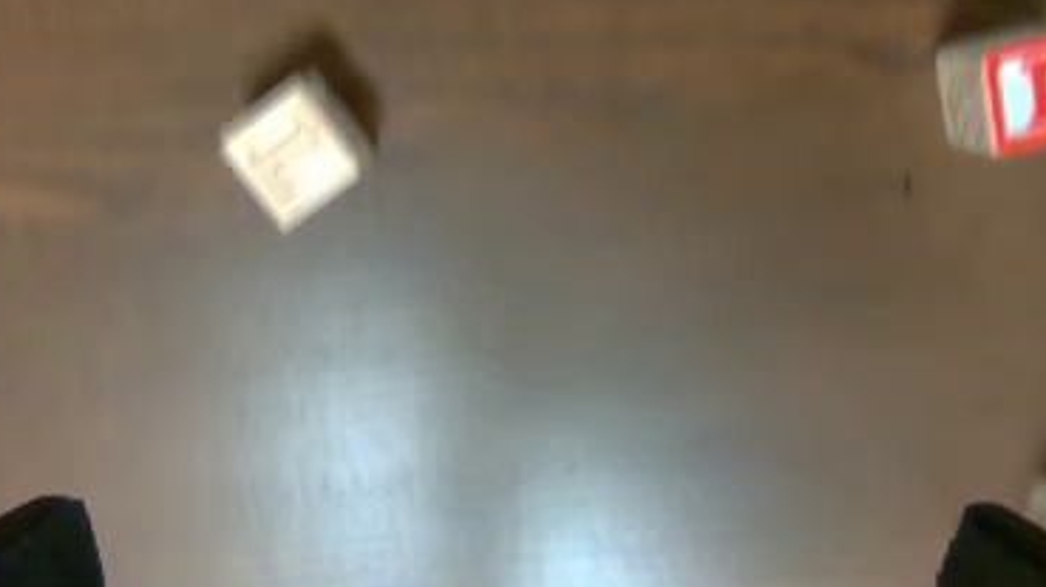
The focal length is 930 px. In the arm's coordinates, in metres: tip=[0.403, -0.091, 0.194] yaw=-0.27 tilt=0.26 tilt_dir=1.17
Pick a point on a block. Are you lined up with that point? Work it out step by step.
Block: pixel (1019, 100)
Spot straight below the gripper: (487, 206)
Gap right in the image ≈ 0.151 m
Gap up in the image ≈ 0.037 m
Image right, in the arm's axes = (cos(yaw), sin(yaw)) = (cos(-0.27), sin(-0.27)) = (0.964, -0.267)
Image up, in the arm's axes = (-sin(yaw), cos(yaw)) = (0.267, 0.964)
Move = gap right × image right + gap up × image up = 0.151 × (0.964, -0.267) + 0.037 × (0.267, 0.964) = (0.155, -0.005) m
New position = tip + move = (0.403, -0.091) + (0.155, -0.005) = (0.558, -0.096) m
Distance to move = √(0.155² + (-0.005)²) = 0.155 m
Lined up (within 0.02 m)? 0.155 ≥ 0.02, so no
